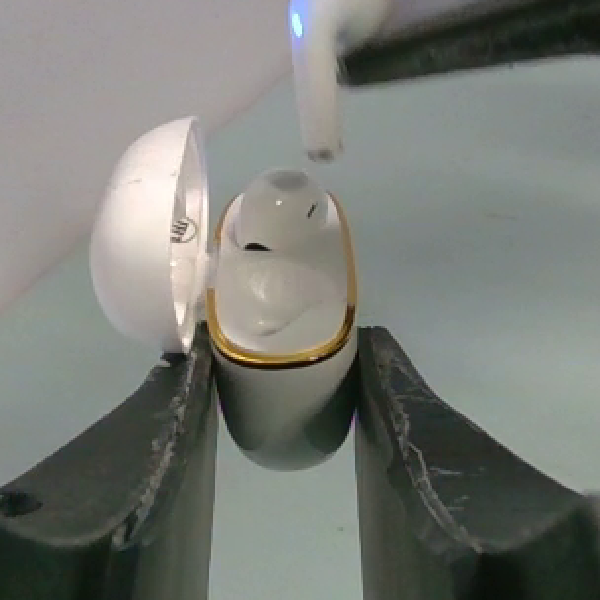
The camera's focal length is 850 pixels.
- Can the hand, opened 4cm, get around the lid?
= Yep
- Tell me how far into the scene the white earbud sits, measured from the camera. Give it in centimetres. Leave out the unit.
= 12.9
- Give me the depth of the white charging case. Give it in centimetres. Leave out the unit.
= 12.9
